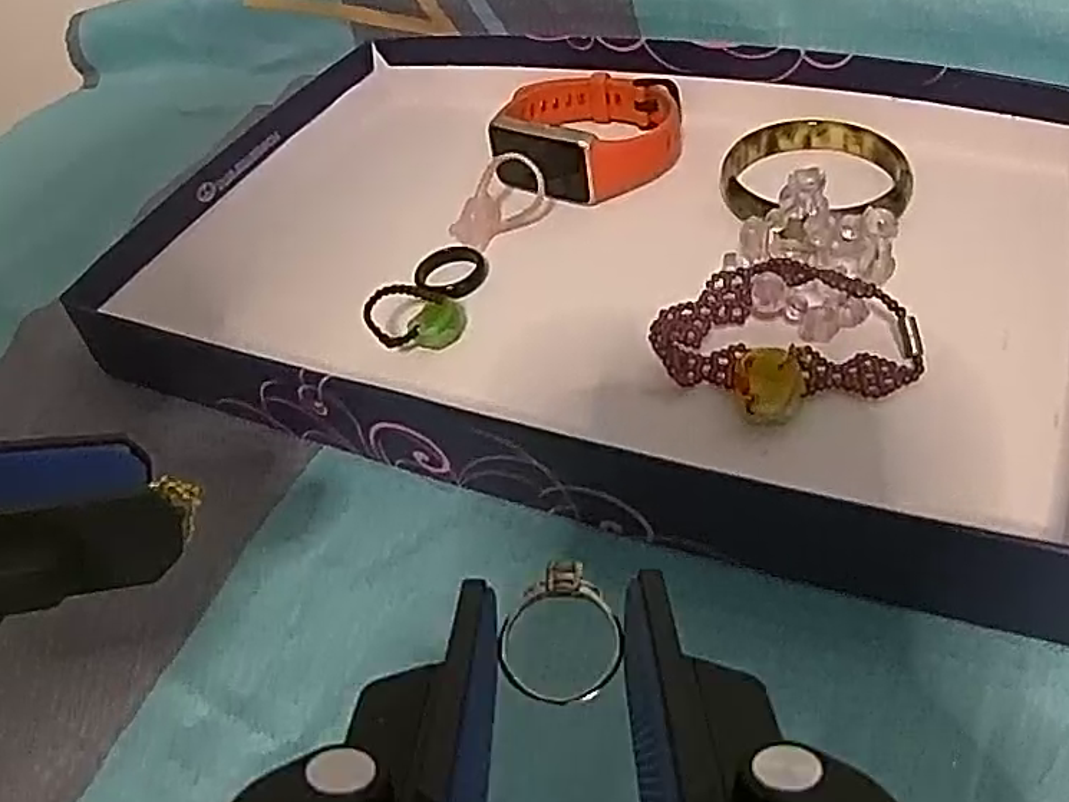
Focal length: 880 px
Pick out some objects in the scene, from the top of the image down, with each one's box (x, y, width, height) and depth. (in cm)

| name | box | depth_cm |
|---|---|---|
| orange smartwatch | [489, 73, 193, 132] | 28.1 |
| pink hair tie | [451, 152, 103, 101] | 27.8 |
| purple beaded bracelet | [649, 257, 277, 166] | 20.1 |

